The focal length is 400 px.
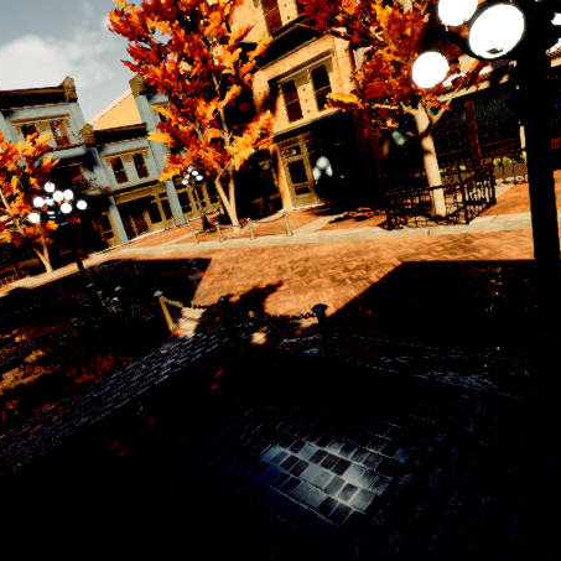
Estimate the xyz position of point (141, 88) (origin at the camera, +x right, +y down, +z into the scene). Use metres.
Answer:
(-10.40, -14.33, 28.53)

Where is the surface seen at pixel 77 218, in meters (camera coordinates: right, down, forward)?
(-13.98, -4.26, 25.88)

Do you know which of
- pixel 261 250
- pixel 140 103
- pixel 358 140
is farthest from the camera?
pixel 140 103

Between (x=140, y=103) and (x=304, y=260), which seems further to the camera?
(x=140, y=103)

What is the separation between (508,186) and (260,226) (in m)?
9.90

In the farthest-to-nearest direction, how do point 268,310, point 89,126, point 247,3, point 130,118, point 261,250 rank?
point 130,118, point 89,126, point 247,3, point 261,250, point 268,310

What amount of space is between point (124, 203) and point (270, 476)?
29135mm

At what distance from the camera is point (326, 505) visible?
3.21 m

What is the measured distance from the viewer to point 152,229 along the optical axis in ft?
101

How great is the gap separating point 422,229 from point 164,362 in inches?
289

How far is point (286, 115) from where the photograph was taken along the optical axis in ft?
64.5

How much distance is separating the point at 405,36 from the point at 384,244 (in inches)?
186

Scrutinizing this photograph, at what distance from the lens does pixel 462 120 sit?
1520cm

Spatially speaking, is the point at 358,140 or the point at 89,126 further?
the point at 89,126

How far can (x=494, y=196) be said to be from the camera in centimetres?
1110

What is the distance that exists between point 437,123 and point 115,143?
71.4ft

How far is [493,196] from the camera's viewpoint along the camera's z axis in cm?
1103

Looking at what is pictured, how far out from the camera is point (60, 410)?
571 cm

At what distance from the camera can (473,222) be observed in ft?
32.9

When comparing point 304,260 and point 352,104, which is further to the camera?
point 304,260

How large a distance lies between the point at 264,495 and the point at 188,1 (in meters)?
19.5

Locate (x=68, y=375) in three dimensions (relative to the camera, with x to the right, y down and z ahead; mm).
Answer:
(-3930, 1766, 6986)

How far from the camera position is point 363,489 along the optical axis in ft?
10.8
